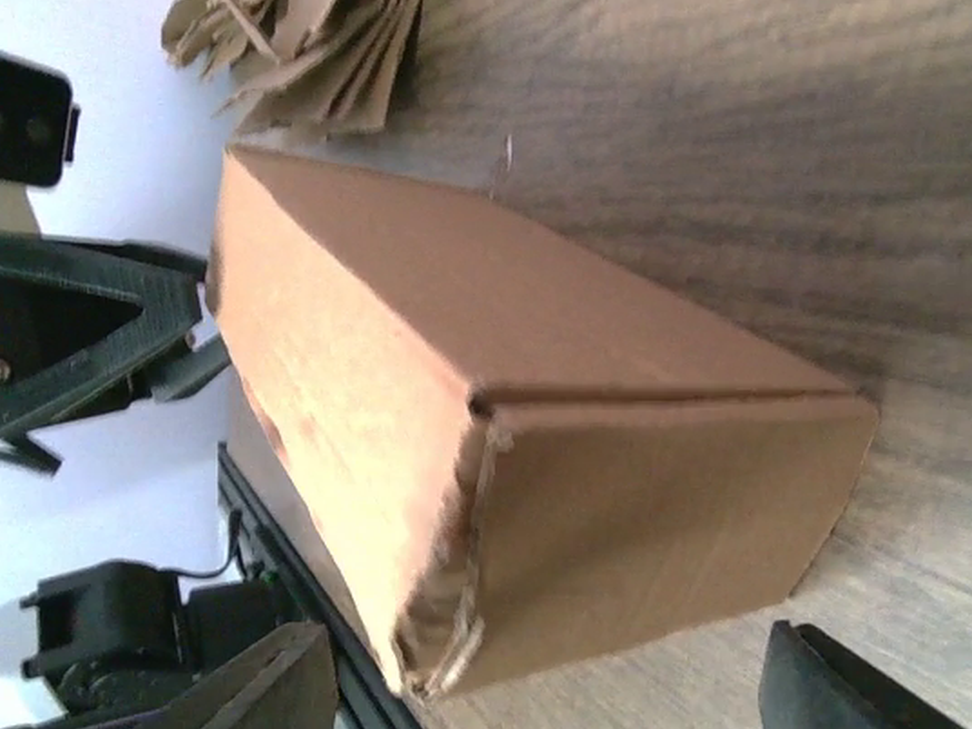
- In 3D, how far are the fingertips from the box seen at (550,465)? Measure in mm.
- The gap from the gripper tips to the box seen at (550,465) is around 27 mm.
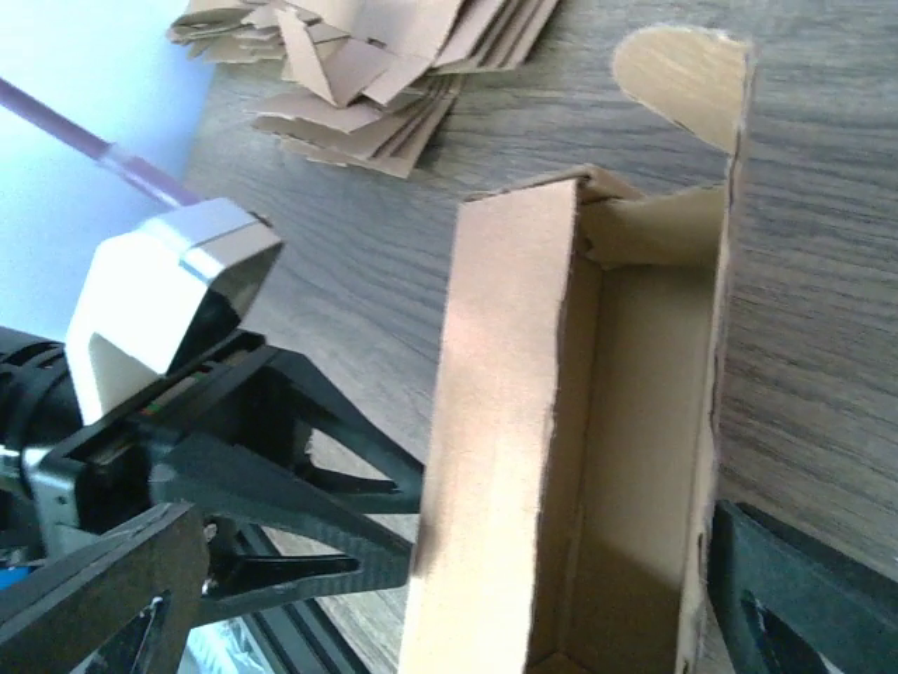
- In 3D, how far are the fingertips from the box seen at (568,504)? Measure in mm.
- The gap from the gripper tips to the box seen at (568,504) is around 139 mm.
